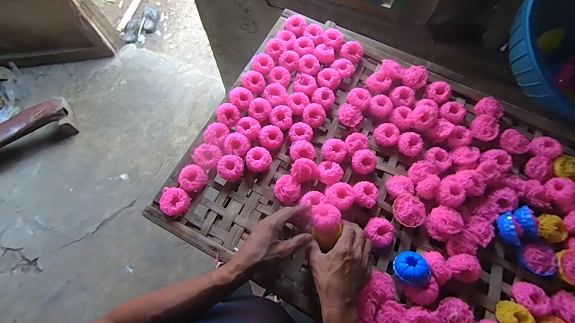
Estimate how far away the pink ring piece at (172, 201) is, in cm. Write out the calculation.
Opposite edges: (158, 201), (190, 201)
True size ≈ 6.1 cm
Size in the image = 190 − 158 = 32 px
Focal length ≈ 260 px
Distance = focal length × true size ÷ size in the image = 260 × 6.1 ÷ 32 = 49.6 cm
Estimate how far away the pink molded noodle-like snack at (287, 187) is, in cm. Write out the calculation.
Opposite edges: (277, 179), (297, 199)
True size ≈ 5.8 cm
Size in the image = √((297 − 277)² + (199 − 179)²) = 28 px
Distance = focal length × true size ÷ size in the image = 260 × 5.8 ÷ 28 = 53.9 cm
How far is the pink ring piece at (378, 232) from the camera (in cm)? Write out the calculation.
Opposite edges: (378, 217), (378, 248)
True size ≈ 6.0 cm
Size in the image = 248 − 217 = 31 px
Distance = focal length × true size ÷ size in the image = 260 × 6.0 ÷ 31 = 50.3 cm
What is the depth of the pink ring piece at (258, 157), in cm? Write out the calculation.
Opposite edges: (244, 158), (272, 158)
True size ≈ 5.8 cm
Size in the image = 272 − 244 = 28 px
Distance = focal length × true size ÷ size in the image = 260 × 5.8 ÷ 28 = 53.9 cm
